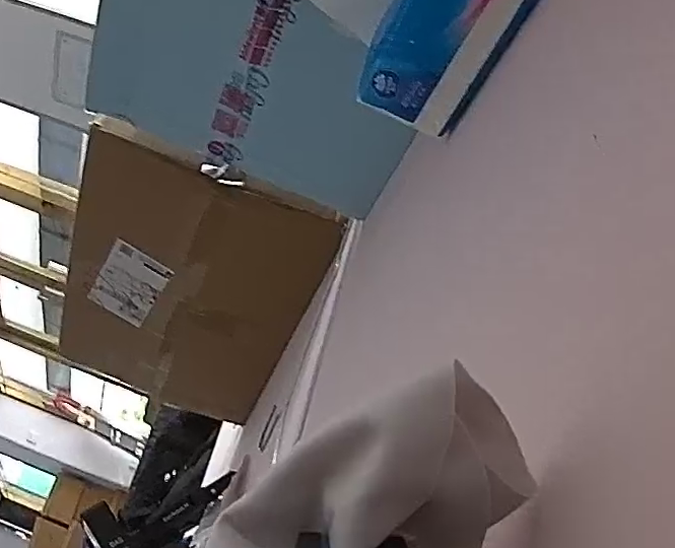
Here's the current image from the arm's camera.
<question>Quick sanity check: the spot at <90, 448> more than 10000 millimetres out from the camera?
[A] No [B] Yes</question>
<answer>[A] No</answer>
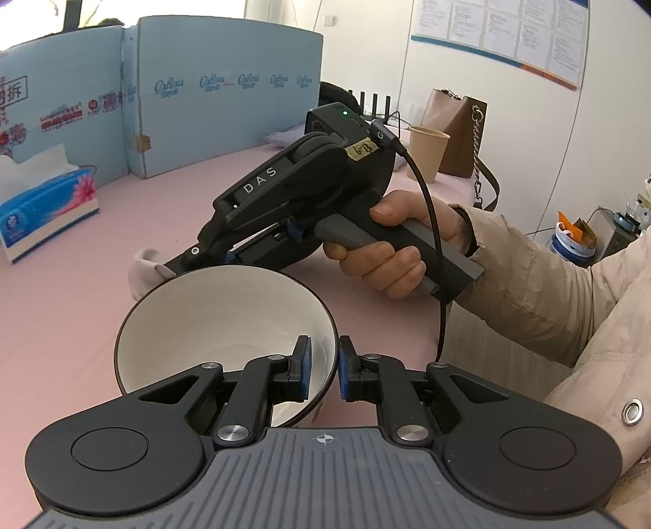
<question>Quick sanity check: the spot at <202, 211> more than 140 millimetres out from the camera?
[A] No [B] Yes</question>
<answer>[B] Yes</answer>
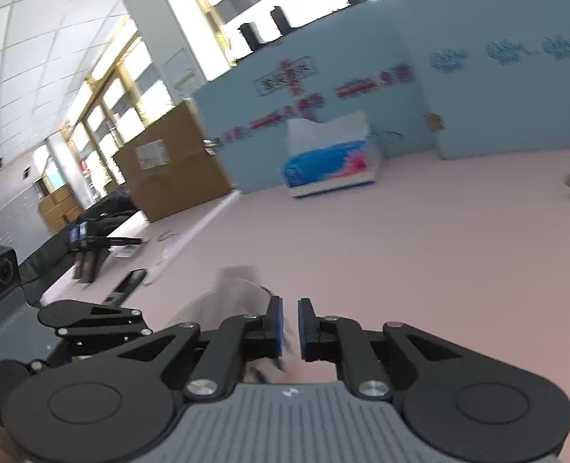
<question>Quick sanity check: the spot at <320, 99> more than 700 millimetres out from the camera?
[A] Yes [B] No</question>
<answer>[B] No</answer>
